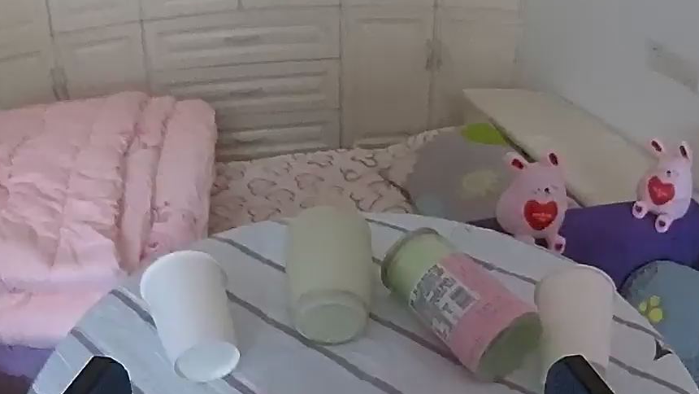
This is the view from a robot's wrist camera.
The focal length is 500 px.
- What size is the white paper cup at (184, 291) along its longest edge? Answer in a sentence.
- The longest visible dimension of the white paper cup at (184, 291) is 10.2cm.
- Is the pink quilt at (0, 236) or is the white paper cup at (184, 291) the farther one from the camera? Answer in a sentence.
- Between the pink quilt at (0, 236) and the white paper cup at (184, 291), the object deeper in the scene is the pink quilt.
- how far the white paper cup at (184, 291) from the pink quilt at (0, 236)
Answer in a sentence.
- The Euclidean distance from the white paper cup at (184, 291) to the pink quilt at (0, 236) measures 65.1cm.
